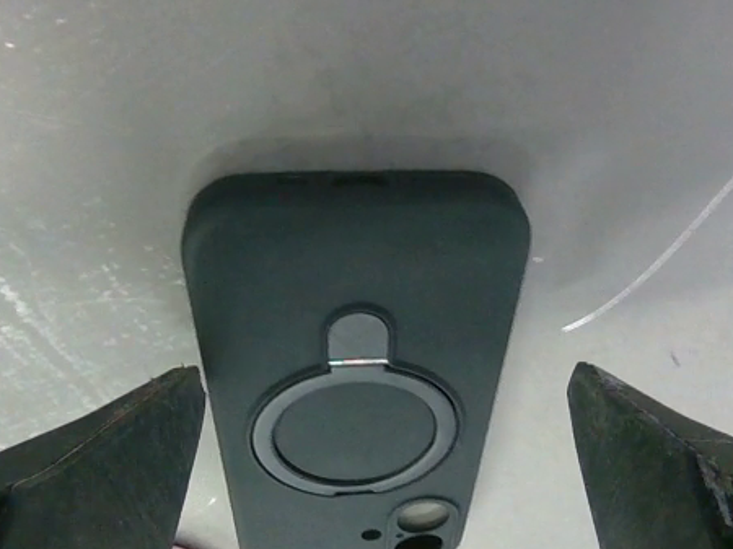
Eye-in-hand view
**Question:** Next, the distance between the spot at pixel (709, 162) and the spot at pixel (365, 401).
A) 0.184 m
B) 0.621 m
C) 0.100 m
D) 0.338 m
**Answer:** C) 0.100 m

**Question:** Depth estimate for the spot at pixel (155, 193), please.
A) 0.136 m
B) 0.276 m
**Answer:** A) 0.136 m

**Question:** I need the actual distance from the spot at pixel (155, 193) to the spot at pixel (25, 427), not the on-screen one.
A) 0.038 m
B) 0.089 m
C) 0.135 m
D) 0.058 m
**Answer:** B) 0.089 m

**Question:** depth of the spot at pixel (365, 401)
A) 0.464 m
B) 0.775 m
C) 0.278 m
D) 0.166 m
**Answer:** D) 0.166 m

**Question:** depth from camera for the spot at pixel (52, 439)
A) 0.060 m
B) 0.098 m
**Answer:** B) 0.098 m

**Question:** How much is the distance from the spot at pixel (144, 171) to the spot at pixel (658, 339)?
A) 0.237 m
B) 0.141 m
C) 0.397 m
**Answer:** B) 0.141 m

